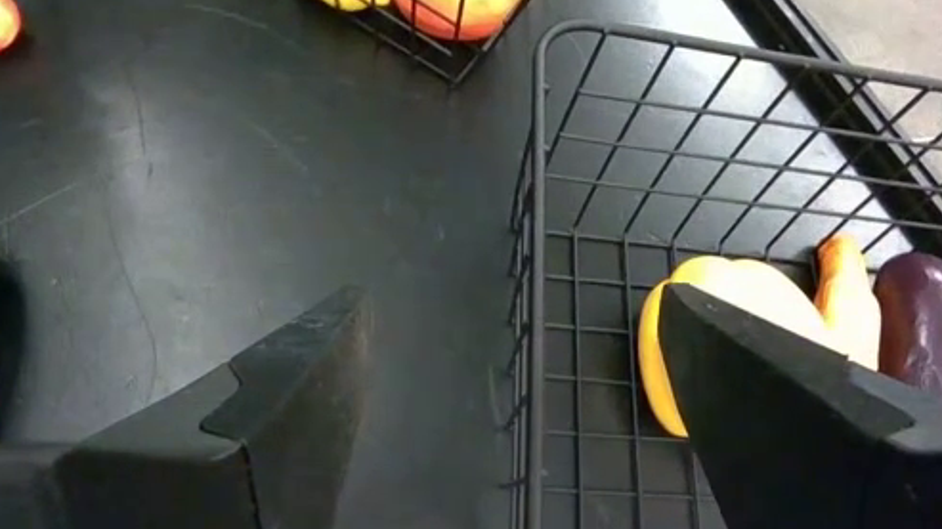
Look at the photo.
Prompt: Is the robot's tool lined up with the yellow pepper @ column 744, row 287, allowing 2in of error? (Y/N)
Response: N

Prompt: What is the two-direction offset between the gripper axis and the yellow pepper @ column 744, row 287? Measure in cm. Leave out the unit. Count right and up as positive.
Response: 10.7, -6.9

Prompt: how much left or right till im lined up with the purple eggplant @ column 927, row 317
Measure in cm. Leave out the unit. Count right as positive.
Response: 21.4

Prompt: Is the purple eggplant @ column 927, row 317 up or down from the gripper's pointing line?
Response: down

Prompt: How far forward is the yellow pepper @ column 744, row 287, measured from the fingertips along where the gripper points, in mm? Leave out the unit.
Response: 147

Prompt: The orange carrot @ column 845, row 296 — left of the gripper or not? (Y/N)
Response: N

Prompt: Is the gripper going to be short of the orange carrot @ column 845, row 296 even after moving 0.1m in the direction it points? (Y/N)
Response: Y

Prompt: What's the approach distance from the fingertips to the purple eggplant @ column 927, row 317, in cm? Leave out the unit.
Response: 17.3

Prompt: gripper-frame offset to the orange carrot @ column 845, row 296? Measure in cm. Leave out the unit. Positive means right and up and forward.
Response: 17.5, -9.2, 18.0

